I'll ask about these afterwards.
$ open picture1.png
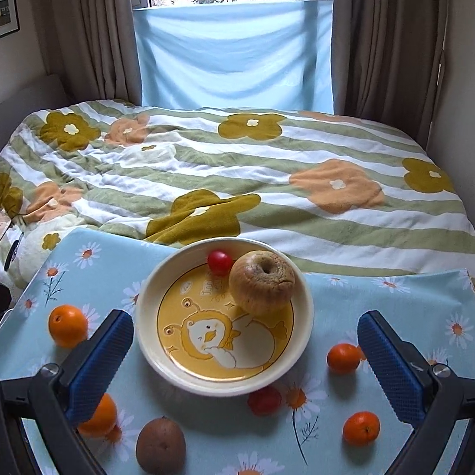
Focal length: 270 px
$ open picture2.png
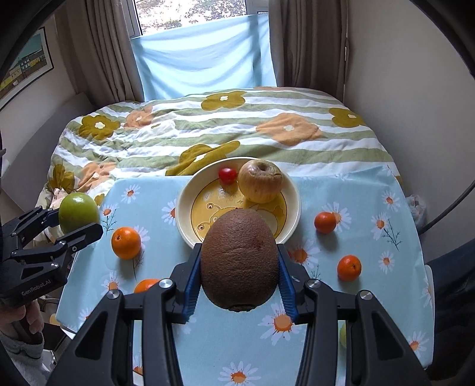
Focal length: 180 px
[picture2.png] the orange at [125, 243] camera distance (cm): 25.2
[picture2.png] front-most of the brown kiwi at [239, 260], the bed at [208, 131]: brown kiwi
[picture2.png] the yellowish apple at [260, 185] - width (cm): 6.9
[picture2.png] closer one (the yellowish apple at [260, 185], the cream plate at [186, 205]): yellowish apple
